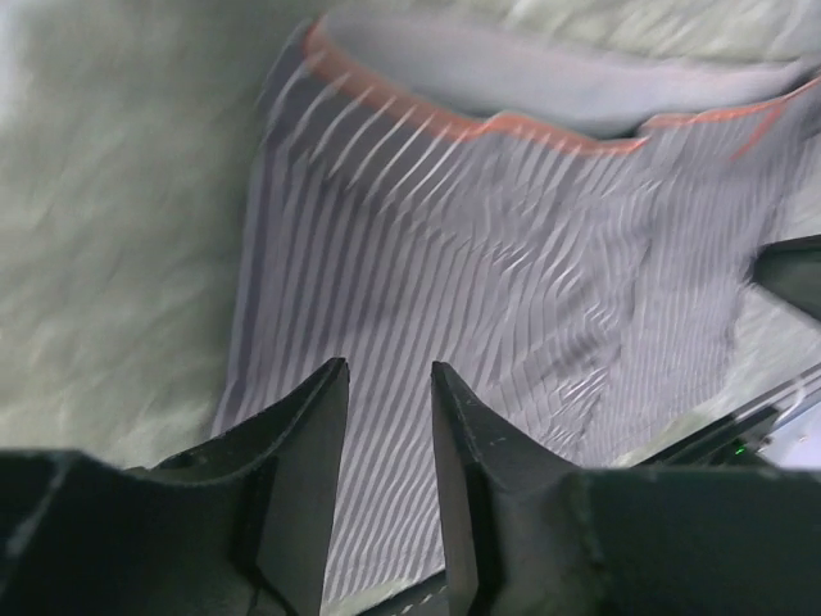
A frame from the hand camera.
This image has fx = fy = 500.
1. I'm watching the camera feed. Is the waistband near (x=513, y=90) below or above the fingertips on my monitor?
Above
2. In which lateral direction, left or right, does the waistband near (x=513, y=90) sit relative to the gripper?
Right
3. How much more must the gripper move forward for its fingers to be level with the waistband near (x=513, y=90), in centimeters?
Approximately 7.3 cm
